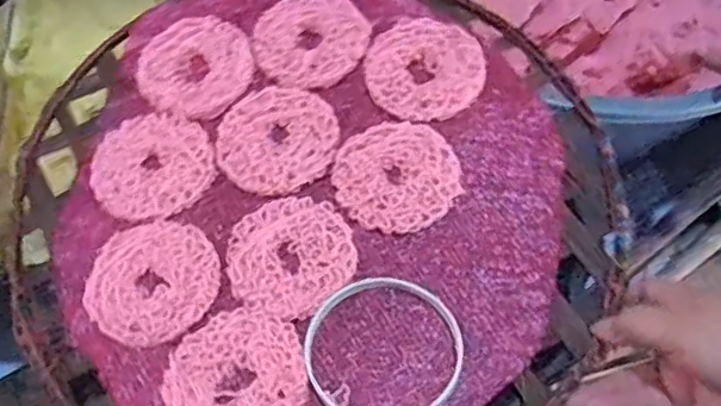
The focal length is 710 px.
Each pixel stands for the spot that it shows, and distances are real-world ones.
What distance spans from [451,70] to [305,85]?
0.330ft

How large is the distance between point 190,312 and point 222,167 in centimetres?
10.3

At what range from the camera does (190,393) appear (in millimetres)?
389

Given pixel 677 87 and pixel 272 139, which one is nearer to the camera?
pixel 272 139

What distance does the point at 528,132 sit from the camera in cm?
48.3

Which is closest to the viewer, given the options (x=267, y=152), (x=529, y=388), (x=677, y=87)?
(x=529, y=388)

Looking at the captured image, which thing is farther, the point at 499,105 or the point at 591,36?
the point at 591,36

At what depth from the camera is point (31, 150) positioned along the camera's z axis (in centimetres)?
46.5

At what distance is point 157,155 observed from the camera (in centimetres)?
47.0

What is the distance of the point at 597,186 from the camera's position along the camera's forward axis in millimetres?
466

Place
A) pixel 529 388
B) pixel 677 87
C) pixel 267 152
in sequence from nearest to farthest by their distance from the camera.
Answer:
pixel 529 388, pixel 267 152, pixel 677 87

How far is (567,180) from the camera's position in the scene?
469 millimetres

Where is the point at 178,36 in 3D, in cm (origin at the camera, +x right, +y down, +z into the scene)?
(-13.3, -12.1, 51.6)

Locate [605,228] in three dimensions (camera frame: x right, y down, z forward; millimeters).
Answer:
(152, 16, 453)

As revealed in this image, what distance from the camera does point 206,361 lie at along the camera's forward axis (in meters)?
0.401

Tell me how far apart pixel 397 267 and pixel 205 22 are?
23.4cm

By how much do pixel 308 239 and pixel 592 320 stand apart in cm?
17.6

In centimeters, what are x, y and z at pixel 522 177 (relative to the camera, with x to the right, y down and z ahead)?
(10.4, -1.6, 46.7)

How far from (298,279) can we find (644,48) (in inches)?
17.21

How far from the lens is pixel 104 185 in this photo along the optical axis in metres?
0.458

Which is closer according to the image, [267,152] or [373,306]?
[373,306]

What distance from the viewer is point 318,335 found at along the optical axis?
1.367 feet

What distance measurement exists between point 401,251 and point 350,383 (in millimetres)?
88
